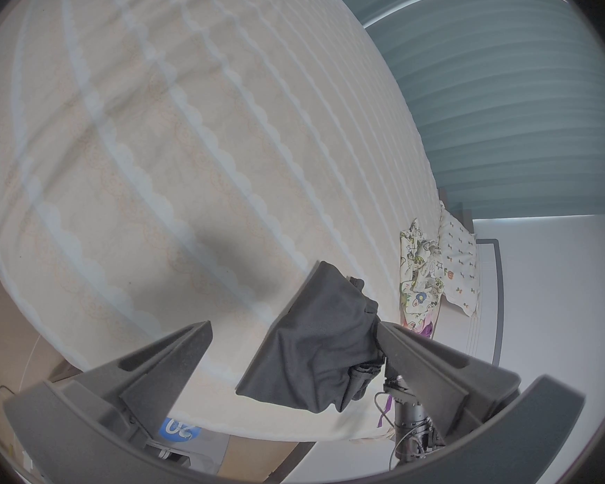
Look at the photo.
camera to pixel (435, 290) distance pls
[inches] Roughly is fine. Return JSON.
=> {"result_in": 19}
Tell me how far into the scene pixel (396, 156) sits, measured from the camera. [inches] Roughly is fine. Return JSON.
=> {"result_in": 20}
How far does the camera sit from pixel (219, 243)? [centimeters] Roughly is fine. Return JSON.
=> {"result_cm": 16}
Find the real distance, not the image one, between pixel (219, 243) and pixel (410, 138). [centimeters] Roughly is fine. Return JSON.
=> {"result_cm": 94}
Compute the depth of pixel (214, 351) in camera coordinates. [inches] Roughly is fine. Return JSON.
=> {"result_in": 6}
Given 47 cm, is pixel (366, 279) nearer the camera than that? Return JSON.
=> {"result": true}
